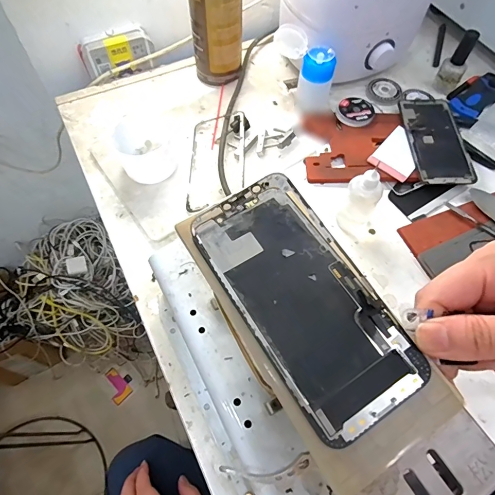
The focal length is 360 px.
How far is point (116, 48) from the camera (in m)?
0.487
